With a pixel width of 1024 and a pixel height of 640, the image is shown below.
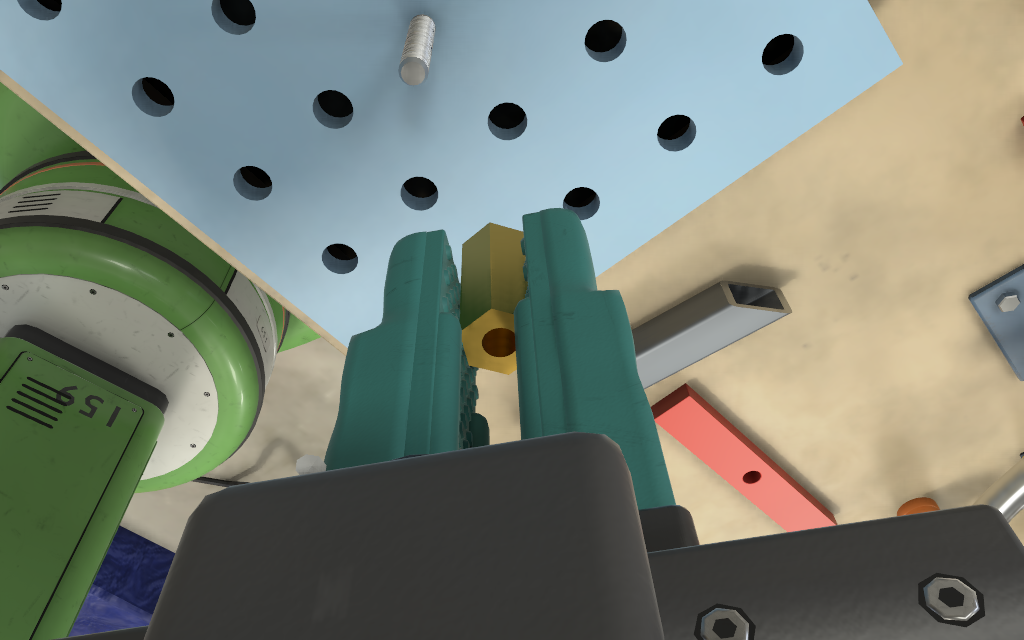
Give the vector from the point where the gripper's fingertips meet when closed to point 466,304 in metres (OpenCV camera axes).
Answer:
(-0.005, 0.005, -0.011)

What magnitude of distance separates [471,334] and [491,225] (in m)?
0.03

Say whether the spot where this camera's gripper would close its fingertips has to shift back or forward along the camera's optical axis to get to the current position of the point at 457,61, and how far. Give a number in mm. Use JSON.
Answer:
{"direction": "forward", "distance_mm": 161}

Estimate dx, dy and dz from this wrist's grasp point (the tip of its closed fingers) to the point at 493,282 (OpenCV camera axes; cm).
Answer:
(-0.1, 0.1, -1.2)

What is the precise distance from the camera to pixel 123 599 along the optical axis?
1743 mm

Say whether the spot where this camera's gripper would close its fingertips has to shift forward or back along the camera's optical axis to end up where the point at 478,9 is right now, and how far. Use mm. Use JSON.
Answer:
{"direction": "forward", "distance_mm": 150}

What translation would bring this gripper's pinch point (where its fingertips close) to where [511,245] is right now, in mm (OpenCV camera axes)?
(3, -7, 1)

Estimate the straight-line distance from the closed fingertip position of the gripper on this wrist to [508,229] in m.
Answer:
0.01

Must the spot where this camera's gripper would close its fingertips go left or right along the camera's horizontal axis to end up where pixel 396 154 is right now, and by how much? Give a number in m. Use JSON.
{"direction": "left", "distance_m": 0.046}

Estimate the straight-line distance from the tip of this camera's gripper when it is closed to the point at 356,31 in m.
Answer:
0.19

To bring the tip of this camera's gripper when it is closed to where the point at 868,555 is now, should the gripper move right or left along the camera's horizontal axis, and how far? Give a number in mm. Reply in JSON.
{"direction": "right", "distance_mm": 33}

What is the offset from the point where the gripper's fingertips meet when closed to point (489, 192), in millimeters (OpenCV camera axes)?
(-7, -48, 195)

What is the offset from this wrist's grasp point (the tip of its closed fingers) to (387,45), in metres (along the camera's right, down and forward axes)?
(-0.045, -0.099, 0.157)

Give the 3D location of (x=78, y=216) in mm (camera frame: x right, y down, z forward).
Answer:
(-461, -110, 867)

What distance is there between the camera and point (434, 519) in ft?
0.17

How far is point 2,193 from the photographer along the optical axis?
984 mm

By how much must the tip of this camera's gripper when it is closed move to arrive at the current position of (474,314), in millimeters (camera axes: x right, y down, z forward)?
(-4, 6, -16)

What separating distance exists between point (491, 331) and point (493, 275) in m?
0.01

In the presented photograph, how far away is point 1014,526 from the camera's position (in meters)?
0.57
